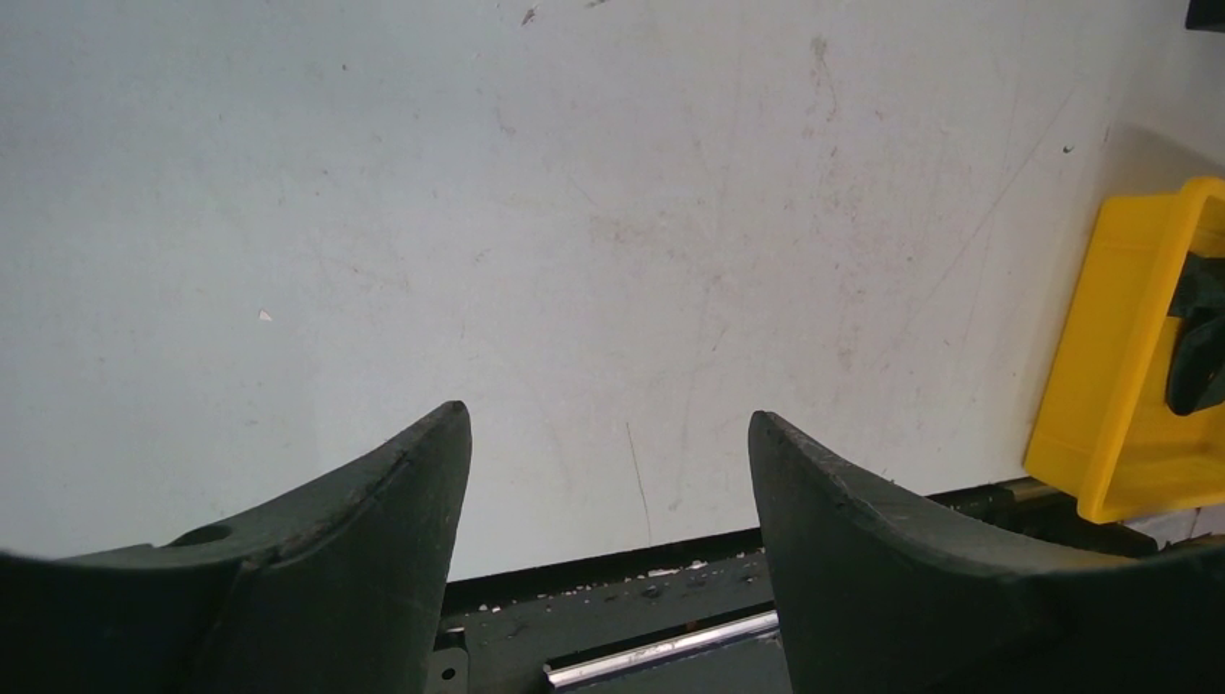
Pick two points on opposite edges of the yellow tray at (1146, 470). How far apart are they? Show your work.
Actual size ≈ 24.1 cm
Edges: (1124, 197), (1124, 518)
Size in pixels = 518 - 197 = 321 px
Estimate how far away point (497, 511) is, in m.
0.291
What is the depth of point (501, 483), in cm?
28.8
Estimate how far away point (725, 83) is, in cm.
29.1
